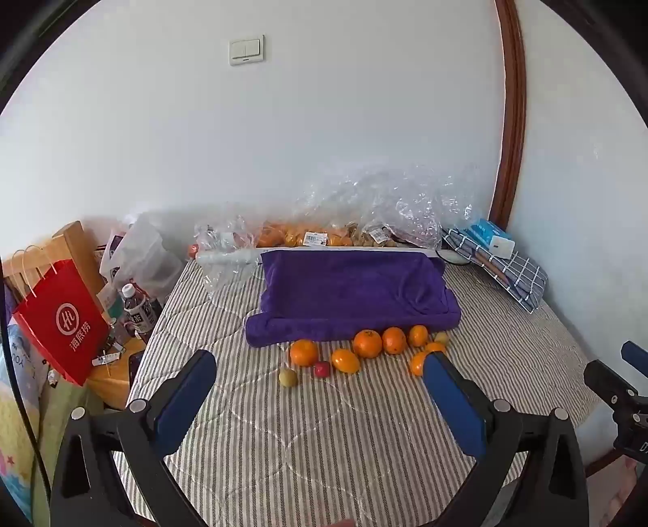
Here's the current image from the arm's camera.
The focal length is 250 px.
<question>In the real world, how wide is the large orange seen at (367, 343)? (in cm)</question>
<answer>4.3 cm.</answer>
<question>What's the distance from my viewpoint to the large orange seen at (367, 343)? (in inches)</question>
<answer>13.5 in.</answer>
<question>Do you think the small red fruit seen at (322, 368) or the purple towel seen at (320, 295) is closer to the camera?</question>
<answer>The small red fruit.</answer>
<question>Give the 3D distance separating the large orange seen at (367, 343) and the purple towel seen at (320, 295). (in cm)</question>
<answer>15.1 cm.</answer>
